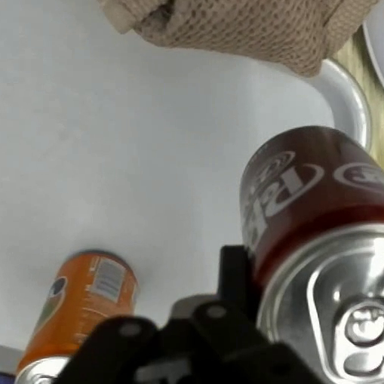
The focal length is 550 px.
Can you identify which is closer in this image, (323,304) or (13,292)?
(323,304)

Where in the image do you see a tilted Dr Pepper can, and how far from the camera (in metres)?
(357, 260), 0.133 metres

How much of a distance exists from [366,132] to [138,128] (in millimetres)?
139

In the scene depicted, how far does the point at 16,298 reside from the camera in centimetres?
40.4

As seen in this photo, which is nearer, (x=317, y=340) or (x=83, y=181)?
(x=317, y=340)

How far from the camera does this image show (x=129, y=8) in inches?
10.00

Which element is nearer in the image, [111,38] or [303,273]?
[303,273]

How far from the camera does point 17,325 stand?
41.4 centimetres

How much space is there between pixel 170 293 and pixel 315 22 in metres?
0.22

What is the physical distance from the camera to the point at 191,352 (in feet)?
0.38

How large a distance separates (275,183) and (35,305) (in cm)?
28.6

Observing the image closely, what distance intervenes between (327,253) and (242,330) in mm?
34

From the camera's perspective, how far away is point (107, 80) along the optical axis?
333mm

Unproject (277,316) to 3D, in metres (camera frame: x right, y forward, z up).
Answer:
(0.022, 0.138, -0.032)

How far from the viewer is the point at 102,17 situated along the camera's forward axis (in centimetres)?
31.7

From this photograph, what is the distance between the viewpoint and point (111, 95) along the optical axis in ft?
1.10

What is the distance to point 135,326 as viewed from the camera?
0.384 feet

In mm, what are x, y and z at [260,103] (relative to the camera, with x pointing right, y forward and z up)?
(42, 336, 54)
